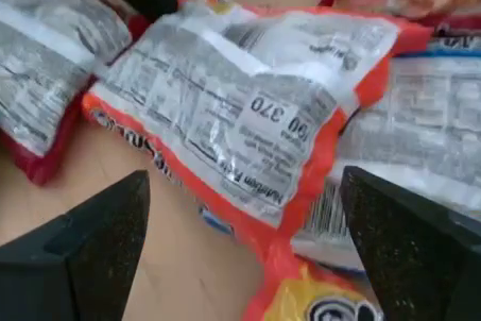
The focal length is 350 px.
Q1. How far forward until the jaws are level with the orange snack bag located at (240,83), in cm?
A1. Looks like 5.2 cm.

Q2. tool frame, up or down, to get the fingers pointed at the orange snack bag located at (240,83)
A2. Move the gripper up.

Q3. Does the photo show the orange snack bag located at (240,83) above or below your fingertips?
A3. The orange snack bag located at (240,83) appears above the fingertips in the photo.

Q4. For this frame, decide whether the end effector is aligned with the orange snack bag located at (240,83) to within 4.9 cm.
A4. yes

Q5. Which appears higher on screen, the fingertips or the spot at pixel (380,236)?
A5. The fingertips are higher in the photo.

